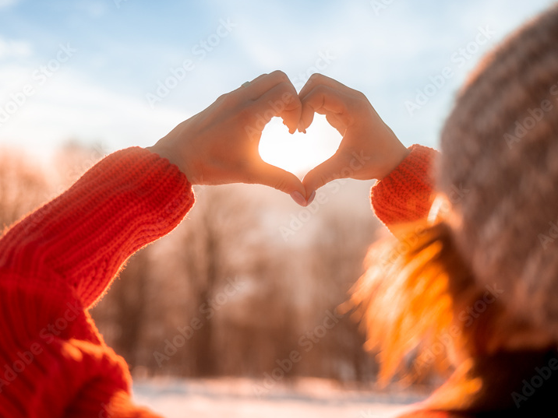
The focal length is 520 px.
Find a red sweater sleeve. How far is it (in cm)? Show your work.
Pixel: (406, 189)
Edges: (385, 224), (430, 148)
Size in the image = √((430 − 385)² + (224 − 148)²) = 88 px
Actual size ≈ 8.7 cm
Distance = focal length × actual size / size in the image = 520 × 8.7 / 88 = 51.4 cm
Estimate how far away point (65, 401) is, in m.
0.271
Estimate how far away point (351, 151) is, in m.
0.515
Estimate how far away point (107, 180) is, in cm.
39.3
